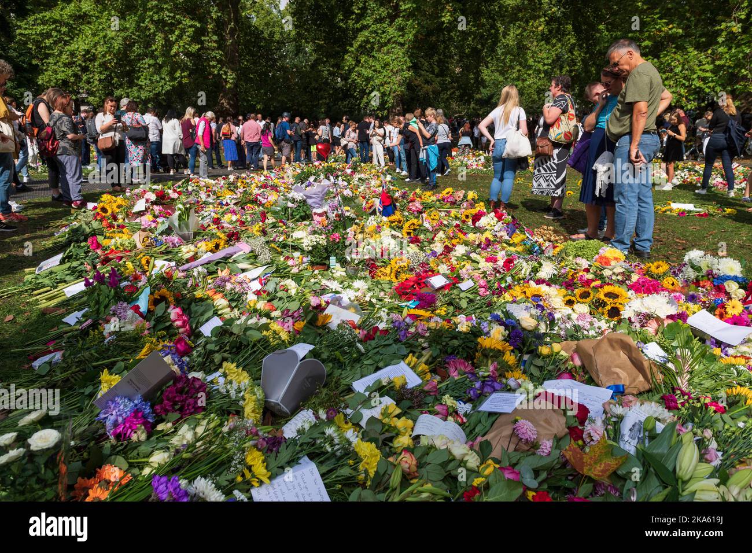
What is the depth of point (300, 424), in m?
2.29
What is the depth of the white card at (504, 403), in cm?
238.7
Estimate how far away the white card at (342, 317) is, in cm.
336.9
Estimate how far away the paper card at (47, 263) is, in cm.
475.4
